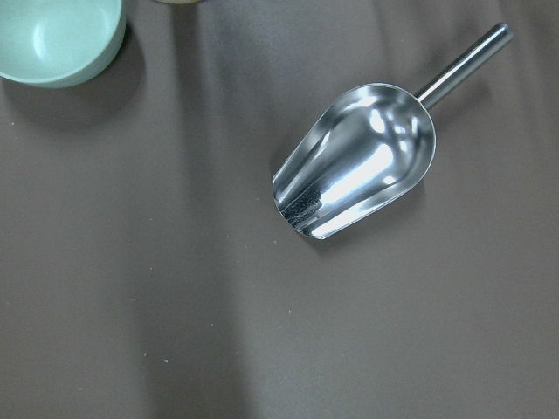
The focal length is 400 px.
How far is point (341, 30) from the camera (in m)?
0.379
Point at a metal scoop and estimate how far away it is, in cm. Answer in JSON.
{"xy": [358, 161], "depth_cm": 34.4}
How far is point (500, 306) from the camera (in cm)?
35.8
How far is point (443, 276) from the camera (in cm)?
36.0
